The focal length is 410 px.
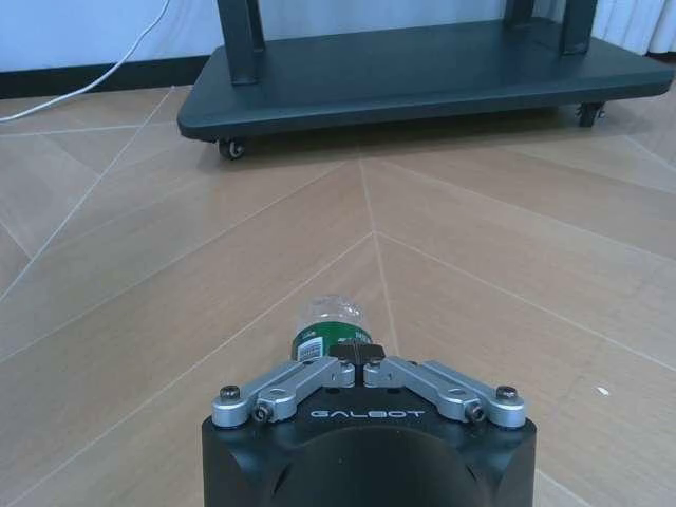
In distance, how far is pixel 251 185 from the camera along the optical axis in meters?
0.58

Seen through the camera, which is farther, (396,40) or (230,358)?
(396,40)

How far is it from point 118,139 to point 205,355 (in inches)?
21.84

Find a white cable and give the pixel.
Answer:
(93, 83)

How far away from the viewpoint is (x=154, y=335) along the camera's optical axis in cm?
37.8

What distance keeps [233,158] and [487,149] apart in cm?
38.4

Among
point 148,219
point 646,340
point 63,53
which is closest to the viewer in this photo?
point 646,340

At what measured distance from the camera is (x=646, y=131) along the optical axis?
24.65 inches

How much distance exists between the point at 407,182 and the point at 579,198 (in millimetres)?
212

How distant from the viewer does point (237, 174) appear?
60.5 centimetres

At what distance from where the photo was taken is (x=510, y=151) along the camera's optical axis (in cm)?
60.4

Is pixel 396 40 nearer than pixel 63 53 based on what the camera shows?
Yes

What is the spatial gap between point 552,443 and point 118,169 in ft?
2.18

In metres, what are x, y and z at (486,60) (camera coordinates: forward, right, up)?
(0.665, 0.250, 0.318)

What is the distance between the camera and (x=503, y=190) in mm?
527

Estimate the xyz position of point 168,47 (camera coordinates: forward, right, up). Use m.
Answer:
(0.915, -0.365, 0.469)

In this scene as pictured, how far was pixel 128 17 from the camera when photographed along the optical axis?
0.88 meters

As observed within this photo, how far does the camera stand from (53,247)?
0.49 m
